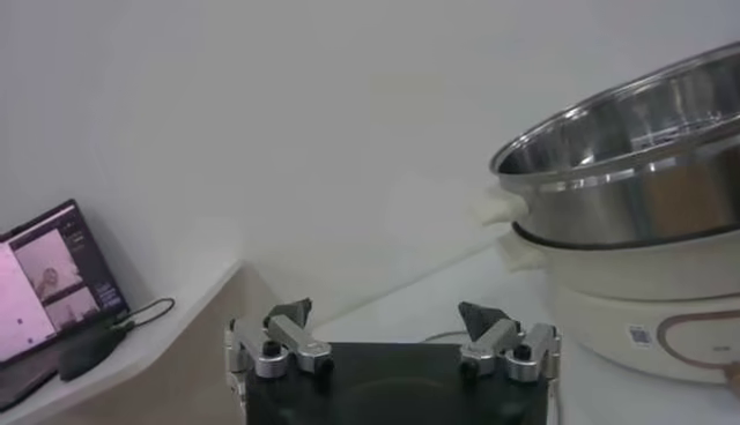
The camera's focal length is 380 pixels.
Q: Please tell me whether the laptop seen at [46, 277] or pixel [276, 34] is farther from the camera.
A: The laptop seen at [46, 277].
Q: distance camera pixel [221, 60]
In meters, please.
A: Roughly 0.690 m.
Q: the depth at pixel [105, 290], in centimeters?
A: Roughly 77.8 cm.
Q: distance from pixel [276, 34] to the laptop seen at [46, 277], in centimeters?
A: Roughly 69.0 cm.
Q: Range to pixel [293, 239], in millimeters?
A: Roughly 768 mm.
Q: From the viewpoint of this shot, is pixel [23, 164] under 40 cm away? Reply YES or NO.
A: NO.
